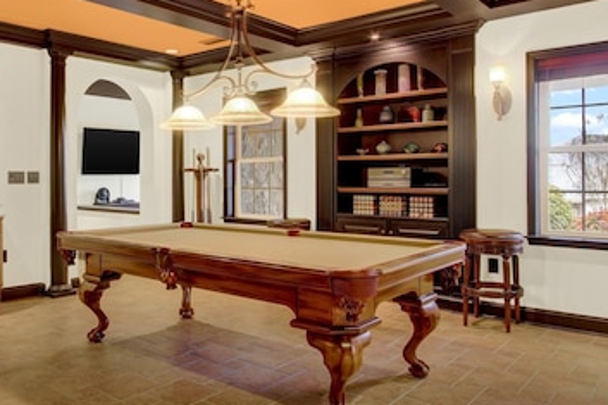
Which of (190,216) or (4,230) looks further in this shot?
(190,216)

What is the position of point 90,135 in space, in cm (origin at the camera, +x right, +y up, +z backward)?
(-359, 113, -865)

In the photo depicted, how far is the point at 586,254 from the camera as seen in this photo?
471cm

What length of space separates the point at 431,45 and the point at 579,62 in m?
1.21

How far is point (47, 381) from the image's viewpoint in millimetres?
3160

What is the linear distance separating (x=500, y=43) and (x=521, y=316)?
2.34 metres

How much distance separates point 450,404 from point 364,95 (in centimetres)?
351

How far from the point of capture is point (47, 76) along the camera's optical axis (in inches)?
208

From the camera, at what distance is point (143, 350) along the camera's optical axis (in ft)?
12.6

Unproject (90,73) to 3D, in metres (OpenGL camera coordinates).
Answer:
(-2.43, 1.47, -5.82)

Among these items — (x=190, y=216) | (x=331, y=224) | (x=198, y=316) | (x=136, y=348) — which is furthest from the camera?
(x=190, y=216)

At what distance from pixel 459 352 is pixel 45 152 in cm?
428

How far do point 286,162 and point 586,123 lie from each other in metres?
2.89

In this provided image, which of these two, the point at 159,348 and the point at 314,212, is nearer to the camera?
the point at 159,348

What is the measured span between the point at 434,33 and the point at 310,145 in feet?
5.62

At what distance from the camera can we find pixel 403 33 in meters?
5.27

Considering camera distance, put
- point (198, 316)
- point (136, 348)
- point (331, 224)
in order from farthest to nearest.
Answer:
point (331, 224), point (198, 316), point (136, 348)

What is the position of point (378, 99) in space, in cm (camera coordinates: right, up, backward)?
(72, 104, -556)

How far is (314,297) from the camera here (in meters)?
2.72

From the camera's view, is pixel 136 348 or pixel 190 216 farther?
pixel 190 216

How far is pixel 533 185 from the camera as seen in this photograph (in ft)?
16.0

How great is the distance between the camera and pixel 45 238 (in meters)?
5.39

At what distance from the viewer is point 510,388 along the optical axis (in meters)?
3.44
